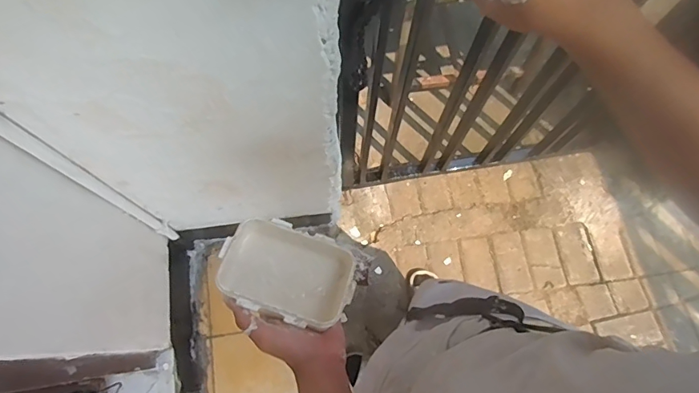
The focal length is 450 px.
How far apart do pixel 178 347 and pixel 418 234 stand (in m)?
0.82

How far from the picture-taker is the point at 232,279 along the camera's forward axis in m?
0.50

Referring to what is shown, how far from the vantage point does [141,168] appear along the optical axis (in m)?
0.74

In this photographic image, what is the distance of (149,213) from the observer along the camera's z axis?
95.3 cm

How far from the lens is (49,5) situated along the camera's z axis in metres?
0.40

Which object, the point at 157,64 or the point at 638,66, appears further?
the point at 157,64

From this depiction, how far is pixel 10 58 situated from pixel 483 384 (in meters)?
0.54

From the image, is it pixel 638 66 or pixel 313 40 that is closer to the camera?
pixel 638 66

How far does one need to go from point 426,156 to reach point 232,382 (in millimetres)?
884

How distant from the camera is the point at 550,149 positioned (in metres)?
1.51

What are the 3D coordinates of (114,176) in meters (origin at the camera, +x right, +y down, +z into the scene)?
(-0.392, -0.034, 0.754)

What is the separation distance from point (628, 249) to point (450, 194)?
595 millimetres

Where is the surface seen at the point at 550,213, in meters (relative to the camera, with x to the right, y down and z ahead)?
(0.673, 0.058, 1.516)

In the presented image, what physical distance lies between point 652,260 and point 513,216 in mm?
453

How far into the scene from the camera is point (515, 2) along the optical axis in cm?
35.0

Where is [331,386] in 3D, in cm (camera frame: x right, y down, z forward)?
(-1.9, 19.7, 46.9)

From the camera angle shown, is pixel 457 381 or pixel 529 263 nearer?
pixel 457 381

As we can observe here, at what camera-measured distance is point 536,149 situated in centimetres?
152.8

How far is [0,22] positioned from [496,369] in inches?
20.87

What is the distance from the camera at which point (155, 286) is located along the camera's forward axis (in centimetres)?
100.3

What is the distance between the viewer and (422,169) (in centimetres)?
147.8

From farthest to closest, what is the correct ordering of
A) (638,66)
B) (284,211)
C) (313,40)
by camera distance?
(284,211) → (313,40) → (638,66)

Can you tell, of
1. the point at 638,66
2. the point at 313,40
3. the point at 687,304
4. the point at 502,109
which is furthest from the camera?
the point at 502,109
